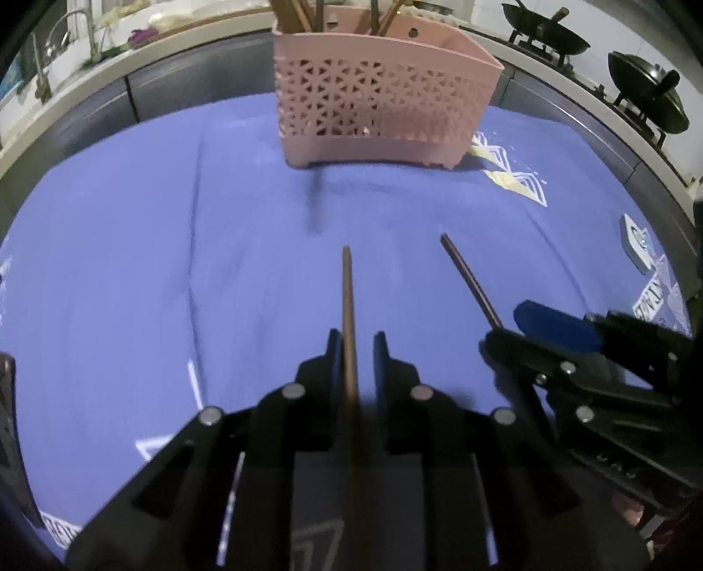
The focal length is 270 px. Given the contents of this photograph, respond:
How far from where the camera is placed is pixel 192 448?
5.4cm

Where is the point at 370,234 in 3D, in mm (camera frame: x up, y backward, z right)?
(27, -163, 9)

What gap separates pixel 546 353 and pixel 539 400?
4.6cm

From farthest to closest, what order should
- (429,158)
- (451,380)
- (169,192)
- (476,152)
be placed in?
1. (476,152)
2. (429,158)
3. (169,192)
4. (451,380)

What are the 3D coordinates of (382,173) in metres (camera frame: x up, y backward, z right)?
(0.079, -0.194, 0.020)

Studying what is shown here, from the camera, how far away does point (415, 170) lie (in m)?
0.203

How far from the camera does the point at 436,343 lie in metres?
0.134

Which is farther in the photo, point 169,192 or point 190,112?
point 190,112

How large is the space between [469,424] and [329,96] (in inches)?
7.18

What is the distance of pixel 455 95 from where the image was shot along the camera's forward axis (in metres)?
0.151

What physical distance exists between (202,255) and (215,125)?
175 millimetres

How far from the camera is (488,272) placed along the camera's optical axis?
162 mm

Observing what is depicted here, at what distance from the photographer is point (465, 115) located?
166mm

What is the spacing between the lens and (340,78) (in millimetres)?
135

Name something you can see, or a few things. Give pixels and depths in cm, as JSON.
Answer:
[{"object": "pink perforated utensil basket", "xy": [382, 106], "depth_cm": 15.4}, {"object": "blue printed cloth", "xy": [176, 264], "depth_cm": 13.6}]

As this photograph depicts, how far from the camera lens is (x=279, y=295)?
135 mm

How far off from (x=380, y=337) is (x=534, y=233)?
0.163 m

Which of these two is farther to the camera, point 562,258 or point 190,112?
point 190,112
